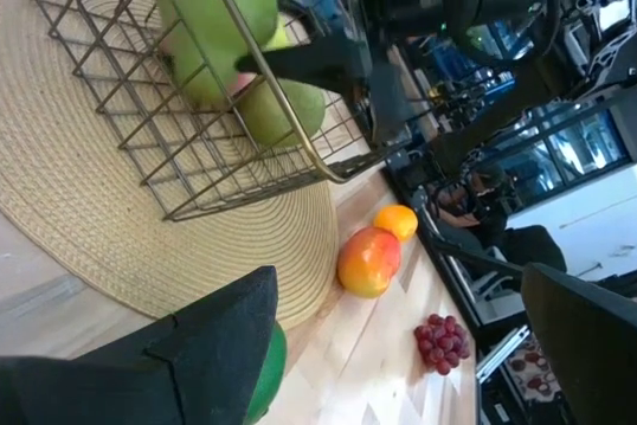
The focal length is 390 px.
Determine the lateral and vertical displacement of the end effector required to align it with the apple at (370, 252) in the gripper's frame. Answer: The alignment correction needed for the apple at (370, 252) in gripper coordinates is 6 millimetres to the left and 118 millimetres down.
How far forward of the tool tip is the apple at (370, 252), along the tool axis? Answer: Around 267 millimetres forward.
